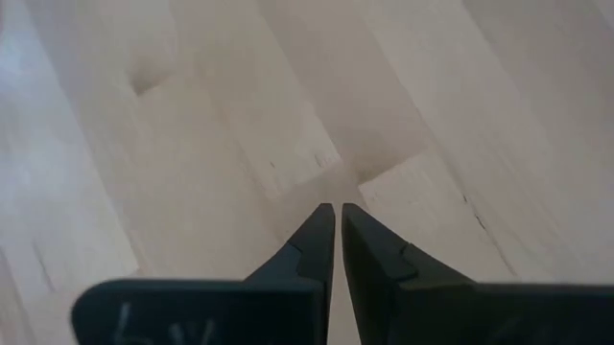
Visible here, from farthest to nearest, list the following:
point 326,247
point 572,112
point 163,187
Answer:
point 163,187 → point 572,112 → point 326,247

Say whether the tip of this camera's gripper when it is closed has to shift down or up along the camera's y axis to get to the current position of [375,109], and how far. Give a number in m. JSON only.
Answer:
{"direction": "up", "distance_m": 0.051}

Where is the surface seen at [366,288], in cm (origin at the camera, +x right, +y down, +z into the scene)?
(1.5, 3.0, 7.9)

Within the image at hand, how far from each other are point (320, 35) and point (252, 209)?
0.329 ft

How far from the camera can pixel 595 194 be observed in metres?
0.138

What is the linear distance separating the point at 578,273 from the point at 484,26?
122 millimetres

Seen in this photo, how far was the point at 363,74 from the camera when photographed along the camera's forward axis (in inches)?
6.36

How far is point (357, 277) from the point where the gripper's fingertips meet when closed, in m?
0.025

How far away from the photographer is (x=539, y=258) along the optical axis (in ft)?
0.461

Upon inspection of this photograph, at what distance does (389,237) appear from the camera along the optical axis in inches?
3.20

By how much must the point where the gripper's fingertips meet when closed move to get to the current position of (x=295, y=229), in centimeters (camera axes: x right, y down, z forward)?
(-1.7, 1.1, 5.5)

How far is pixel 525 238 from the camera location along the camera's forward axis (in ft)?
0.467

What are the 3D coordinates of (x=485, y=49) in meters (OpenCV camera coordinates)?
(0.087, -0.060, 0.150)

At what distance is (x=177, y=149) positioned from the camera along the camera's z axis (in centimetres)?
18.1

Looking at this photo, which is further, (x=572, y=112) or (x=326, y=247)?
(x=572, y=112)

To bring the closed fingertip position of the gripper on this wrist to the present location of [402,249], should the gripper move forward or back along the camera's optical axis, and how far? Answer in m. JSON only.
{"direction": "back", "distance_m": 0.036}

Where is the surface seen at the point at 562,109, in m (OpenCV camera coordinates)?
(0.118, -0.029, 0.142)

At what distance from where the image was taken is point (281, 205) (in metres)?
0.166

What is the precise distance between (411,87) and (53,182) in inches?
8.79

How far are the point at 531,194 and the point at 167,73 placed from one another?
204 millimetres

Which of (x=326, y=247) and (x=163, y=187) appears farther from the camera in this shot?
(x=163, y=187)

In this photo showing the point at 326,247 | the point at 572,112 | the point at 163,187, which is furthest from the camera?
the point at 163,187

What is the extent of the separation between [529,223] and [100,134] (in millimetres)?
240

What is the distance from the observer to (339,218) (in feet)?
0.521

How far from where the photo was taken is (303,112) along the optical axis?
16.7cm

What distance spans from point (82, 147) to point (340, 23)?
0.567ft
